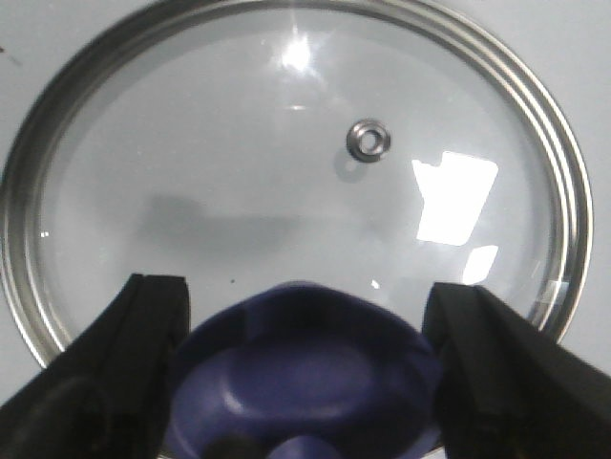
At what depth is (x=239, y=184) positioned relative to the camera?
0.142 meters

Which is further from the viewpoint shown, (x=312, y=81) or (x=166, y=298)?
(x=312, y=81)

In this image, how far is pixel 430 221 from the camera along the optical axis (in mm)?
150

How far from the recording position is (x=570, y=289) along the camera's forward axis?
0.508 feet

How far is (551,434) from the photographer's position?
0.069m

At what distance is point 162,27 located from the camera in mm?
120

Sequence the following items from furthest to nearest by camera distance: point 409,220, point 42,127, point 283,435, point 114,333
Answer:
point 409,220, point 42,127, point 283,435, point 114,333

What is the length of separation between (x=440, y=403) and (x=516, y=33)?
96 mm

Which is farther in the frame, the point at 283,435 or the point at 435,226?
the point at 435,226

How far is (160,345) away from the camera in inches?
3.31

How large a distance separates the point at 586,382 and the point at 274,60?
0.100 meters

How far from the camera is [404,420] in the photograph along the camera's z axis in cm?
9.9

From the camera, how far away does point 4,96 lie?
12.9 centimetres

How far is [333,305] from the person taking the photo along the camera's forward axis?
9.4cm

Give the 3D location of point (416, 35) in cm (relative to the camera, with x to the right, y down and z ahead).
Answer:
(2.9, -4.6, 12.5)

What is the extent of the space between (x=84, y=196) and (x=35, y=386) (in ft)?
0.264

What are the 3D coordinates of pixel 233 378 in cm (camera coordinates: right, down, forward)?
(-1.6, 3.8, 10.4)

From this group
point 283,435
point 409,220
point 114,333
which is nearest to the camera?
point 114,333

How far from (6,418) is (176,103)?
0.290ft

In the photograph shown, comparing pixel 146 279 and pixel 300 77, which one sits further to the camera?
pixel 300 77

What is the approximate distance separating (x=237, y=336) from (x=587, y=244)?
117 millimetres

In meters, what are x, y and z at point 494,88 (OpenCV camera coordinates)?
(0.053, -0.034, 0.132)
